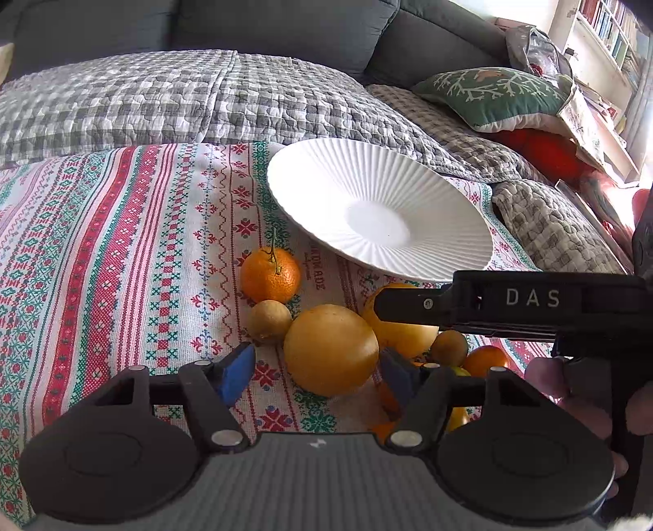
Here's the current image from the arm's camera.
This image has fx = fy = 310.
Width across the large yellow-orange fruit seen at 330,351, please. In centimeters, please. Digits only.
5.0
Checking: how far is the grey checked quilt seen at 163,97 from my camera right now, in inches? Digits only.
10.8
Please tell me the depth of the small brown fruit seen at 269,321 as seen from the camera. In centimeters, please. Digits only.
16.6
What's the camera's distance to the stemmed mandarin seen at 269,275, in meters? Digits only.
0.178
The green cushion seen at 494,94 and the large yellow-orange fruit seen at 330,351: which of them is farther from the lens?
green cushion
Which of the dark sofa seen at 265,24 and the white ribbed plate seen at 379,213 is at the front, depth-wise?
white ribbed plate
